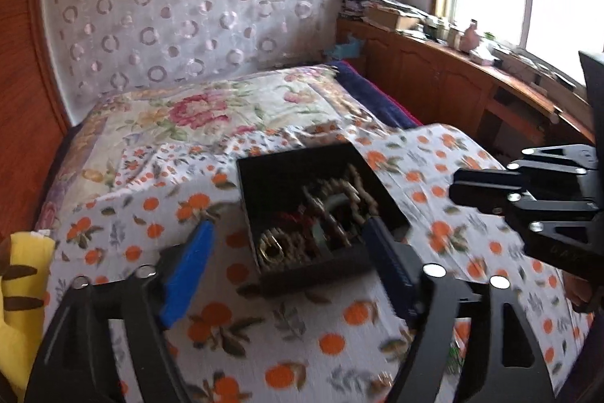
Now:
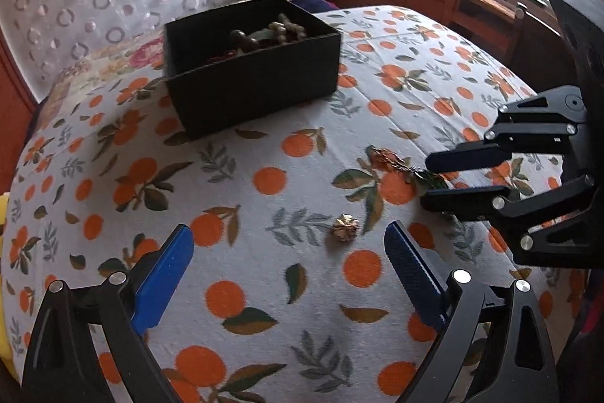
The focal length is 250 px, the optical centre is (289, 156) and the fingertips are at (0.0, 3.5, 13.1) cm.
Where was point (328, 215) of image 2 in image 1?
[372, 373]
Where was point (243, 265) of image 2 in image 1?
out of view
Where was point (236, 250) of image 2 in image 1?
[302, 394]
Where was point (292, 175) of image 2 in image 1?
[349, 341]
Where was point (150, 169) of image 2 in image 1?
[224, 316]
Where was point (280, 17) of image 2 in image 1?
[350, 170]
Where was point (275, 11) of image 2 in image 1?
[345, 159]
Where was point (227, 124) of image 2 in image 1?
[298, 288]
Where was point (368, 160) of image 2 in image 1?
[407, 328]
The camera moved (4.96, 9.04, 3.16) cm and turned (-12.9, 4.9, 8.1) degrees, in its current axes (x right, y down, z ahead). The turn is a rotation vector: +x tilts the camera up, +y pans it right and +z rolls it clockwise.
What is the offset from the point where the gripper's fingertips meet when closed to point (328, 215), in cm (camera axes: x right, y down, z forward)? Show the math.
Same point in image 1: (372, 373)
Lens distortion: too large to triangulate
Estimated depth ≈ 13.9 cm
Right of the camera = (x − centre x) × depth / focal length = (328 − 289) × 13.9 / 250 = 2.2 cm
Down from the camera = (y − centre y) × depth / focal length = (215 − 156) × 13.9 / 250 = 3.3 cm
From the fingertips = (right, down, depth) − fingertips = (2.2, 3.3, 13.9) − (0.0, 3.5, 13.1) = (2.2, -0.2, 0.8) cm
Between the fingers? maybe
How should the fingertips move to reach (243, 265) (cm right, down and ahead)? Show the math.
Same point in image 1: out of view, so can't triangulate
Estimated depth ≈ 12.2 cm
Right of the camera ≈ -2.4 cm
Down from the camera ≈ 5.7 cm
From the fingertips = (right, down, depth) − fingertips = (-2.4, 5.7, 12.2) − (0.0, 3.5, 13.1) = (-2.4, 2.2, -0.9) cm
Between the fingers? no
